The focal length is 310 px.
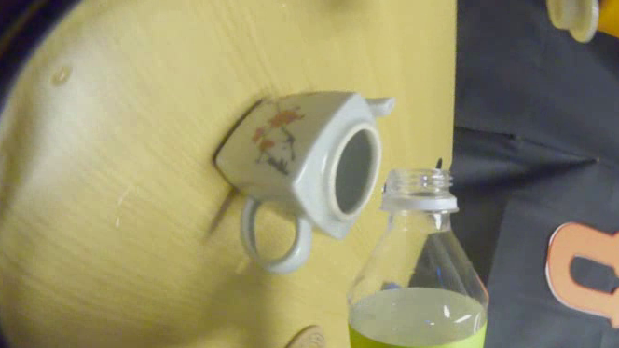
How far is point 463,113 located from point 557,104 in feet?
1.112

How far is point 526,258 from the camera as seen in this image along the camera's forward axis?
59.4cm

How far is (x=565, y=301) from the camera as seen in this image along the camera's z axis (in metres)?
0.472

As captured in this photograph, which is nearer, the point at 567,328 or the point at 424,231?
the point at 424,231

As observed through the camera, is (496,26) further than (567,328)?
Yes

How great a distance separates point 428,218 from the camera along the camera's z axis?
10.9 centimetres

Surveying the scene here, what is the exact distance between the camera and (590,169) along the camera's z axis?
0.747 meters

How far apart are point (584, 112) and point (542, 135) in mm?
197

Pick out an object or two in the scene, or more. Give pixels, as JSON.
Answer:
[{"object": "wooden table", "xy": [132, 56]}, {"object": "teapot", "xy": [304, 163]}]

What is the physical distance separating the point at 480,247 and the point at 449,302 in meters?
0.701

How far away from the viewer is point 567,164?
784 mm

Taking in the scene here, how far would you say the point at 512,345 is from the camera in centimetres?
44.3

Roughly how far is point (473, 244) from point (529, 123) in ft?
1.848

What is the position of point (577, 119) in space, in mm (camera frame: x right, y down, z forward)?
(856, -274, 698)

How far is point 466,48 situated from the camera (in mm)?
856

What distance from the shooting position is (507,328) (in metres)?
0.477

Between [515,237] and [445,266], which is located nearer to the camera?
[445,266]

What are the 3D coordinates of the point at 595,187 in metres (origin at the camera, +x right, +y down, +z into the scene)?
(0.979, -0.002, 0.692)
